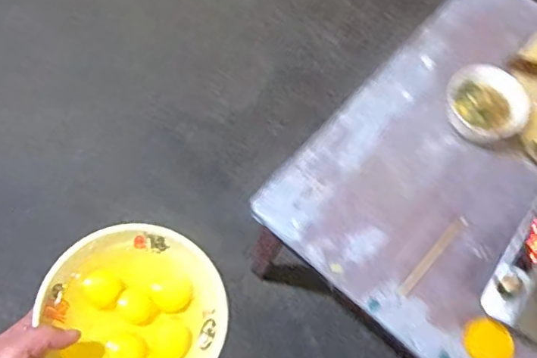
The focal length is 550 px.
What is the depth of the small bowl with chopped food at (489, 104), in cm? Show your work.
Opposite edges: (446, 106), (532, 106)
Real size ≈ 16.7 cm
Apparent size = 532 - 446 = 86 px
Distance = focal length * real size / apparent size = 550 * 16.7 / 86 = 106.8 cm
